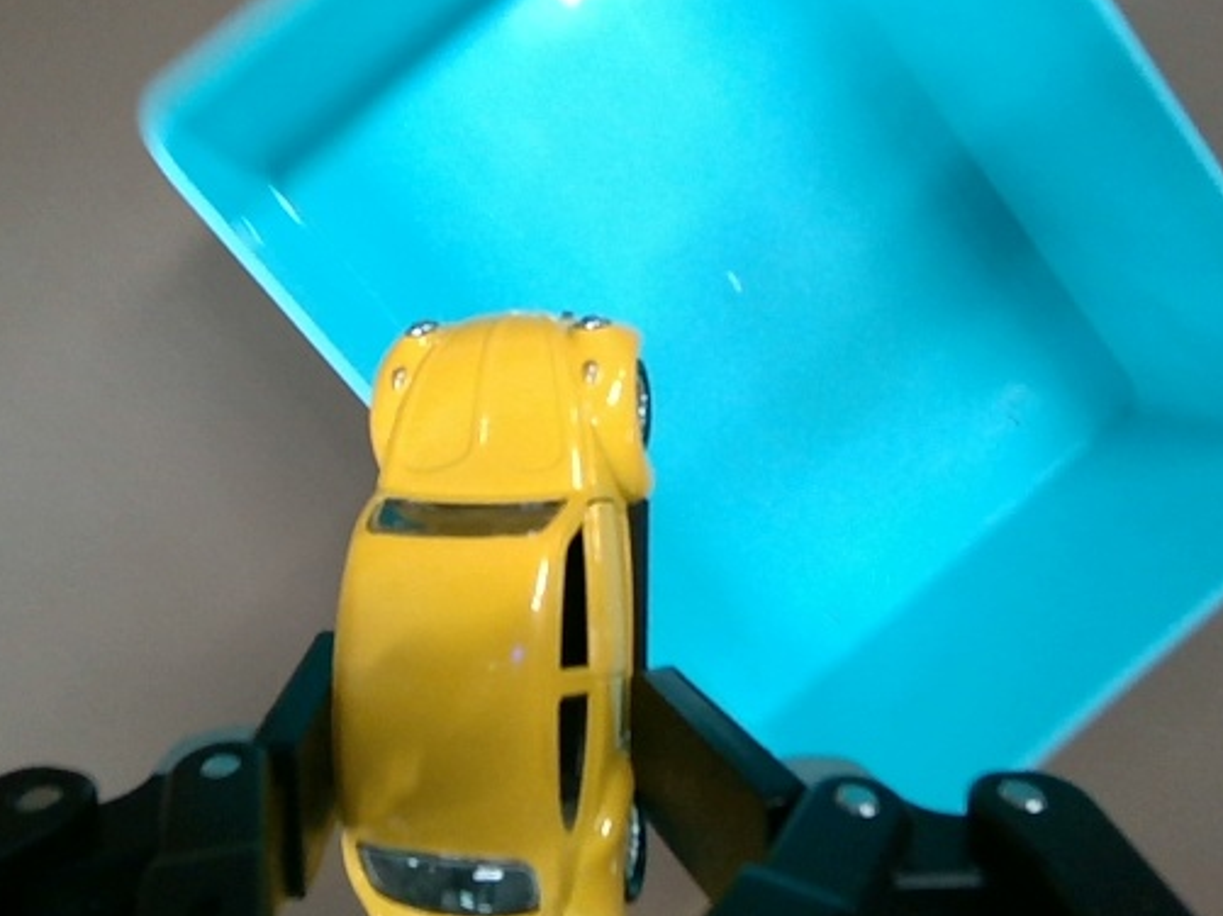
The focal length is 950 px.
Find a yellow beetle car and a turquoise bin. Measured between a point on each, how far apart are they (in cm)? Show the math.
Yellow beetle car: pixel (488, 622), depth ≈ 12.5 cm
Turquoise bin: pixel (732, 54), depth ≈ 36.9 cm
Offset in the image plane ≈ 16.7 cm
Depth offset = 36.9 - 12.5 = 24.4 cm
Total distance = √(offset in the image plane² + depth offset²) = √(16.7² + 24.4²) = 29.6 cm
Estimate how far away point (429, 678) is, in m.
0.126
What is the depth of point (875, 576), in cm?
39.9
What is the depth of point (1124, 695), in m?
0.415
